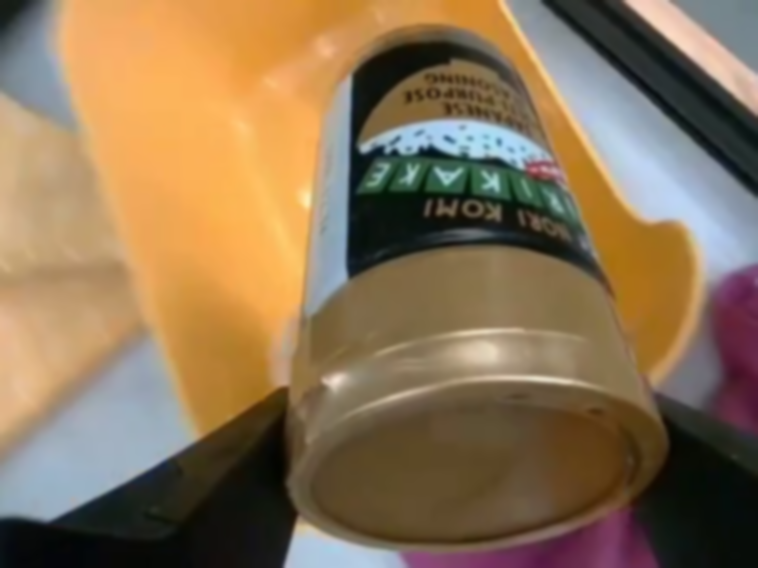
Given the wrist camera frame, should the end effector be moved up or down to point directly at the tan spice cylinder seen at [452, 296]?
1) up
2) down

1)

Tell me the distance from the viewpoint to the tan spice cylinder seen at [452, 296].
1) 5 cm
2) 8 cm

2)

